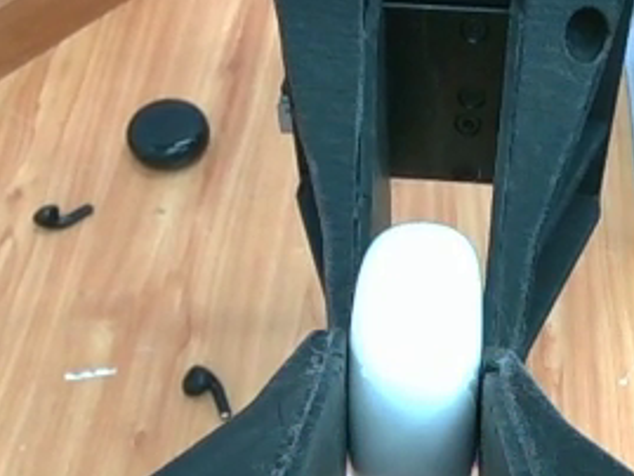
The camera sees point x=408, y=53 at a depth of 198 millimetres.
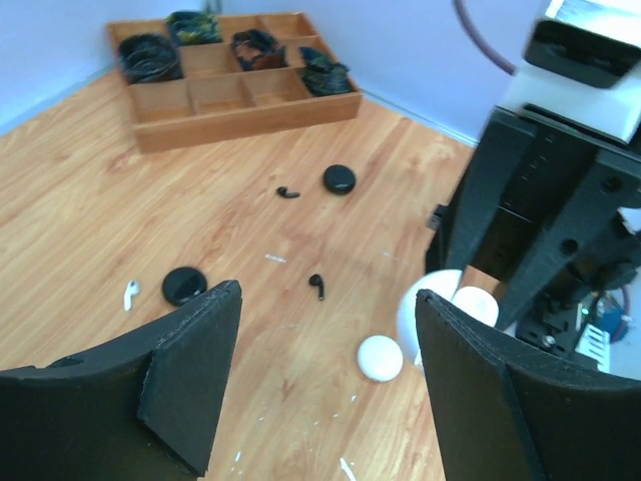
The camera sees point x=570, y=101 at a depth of 180 millimetres.
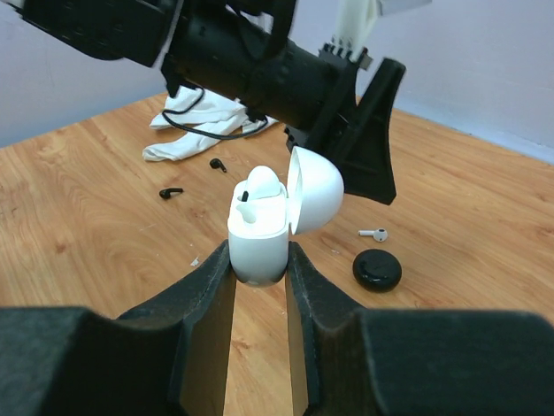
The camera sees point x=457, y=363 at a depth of 31 millimetres.
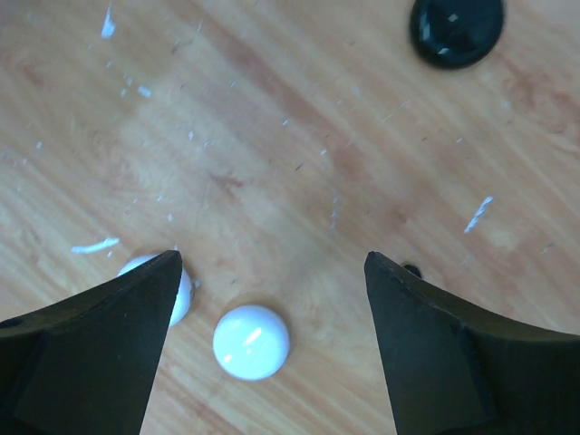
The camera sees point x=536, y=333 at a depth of 70 millimetres.
